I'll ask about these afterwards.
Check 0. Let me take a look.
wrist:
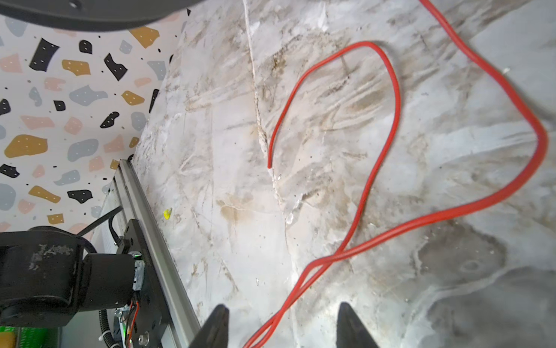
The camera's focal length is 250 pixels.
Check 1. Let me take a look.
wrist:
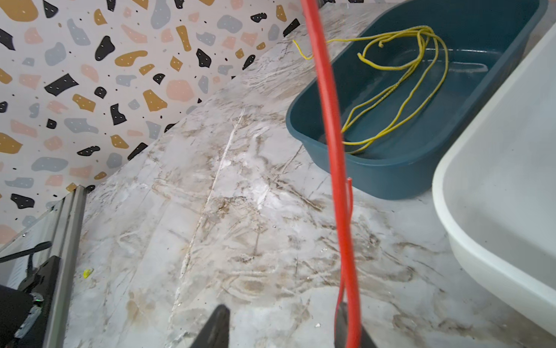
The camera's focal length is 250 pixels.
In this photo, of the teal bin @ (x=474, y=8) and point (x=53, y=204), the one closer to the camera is the teal bin @ (x=474, y=8).
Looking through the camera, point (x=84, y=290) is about 358 mm away.
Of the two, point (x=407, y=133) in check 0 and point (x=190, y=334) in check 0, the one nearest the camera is point (x=407, y=133) in check 0.
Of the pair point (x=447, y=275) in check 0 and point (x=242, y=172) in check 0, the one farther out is point (x=242, y=172) in check 0.
